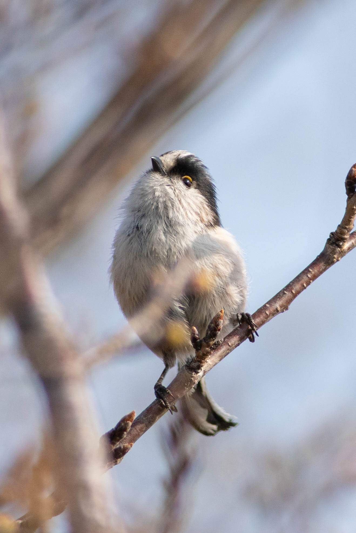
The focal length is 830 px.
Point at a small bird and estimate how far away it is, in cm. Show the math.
Location: (170, 255)
Opposite edges: (165, 152), (197, 429)
Apparent size = sqrt((197 - 165)^2 + (429 - 152)^2) = 279 px
True size ≈ 8.7 cm
Depth = focal length * true size / apparent size = 830 * 8.7 / 279 = 25.9 cm
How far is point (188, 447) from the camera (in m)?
0.18
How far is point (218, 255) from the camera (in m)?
0.26
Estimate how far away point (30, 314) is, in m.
0.13
